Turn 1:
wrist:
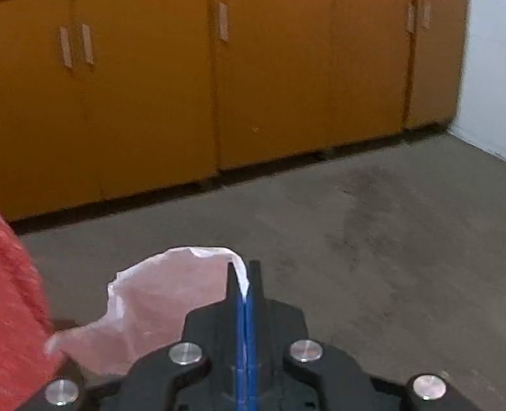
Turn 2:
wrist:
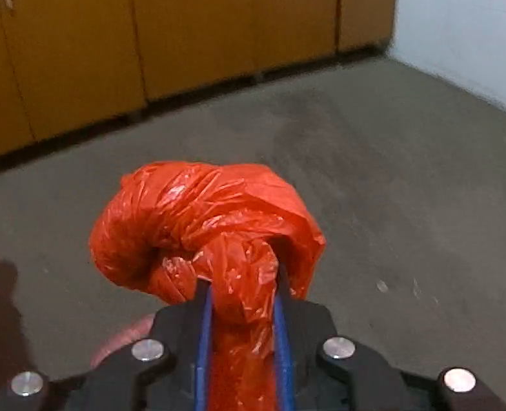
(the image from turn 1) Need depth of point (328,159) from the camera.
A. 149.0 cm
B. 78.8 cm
A
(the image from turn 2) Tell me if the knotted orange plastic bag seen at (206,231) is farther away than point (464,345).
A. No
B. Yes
A
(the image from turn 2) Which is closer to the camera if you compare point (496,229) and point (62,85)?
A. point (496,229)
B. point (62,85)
A
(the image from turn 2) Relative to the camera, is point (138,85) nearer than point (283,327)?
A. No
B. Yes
A
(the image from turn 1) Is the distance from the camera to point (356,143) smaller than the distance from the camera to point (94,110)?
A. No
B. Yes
A
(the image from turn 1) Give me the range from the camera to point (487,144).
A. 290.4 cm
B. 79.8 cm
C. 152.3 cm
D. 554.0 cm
C
